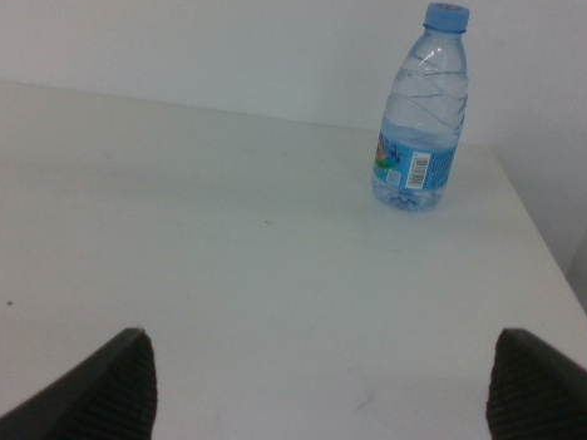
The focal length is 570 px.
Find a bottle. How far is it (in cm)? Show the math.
Location: (423, 114)
Opposite edges: (388, 97), (465, 116)
Apparent size = √((465 − 388)² + (116 − 97)²) = 79 px
True size ≈ 6.3 cm
Distance = focal length × true size / apparent size = 570 × 6.3 / 79 = 45.5 cm
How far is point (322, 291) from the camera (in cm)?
38.6
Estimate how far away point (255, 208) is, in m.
0.466
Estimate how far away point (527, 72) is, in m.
0.598
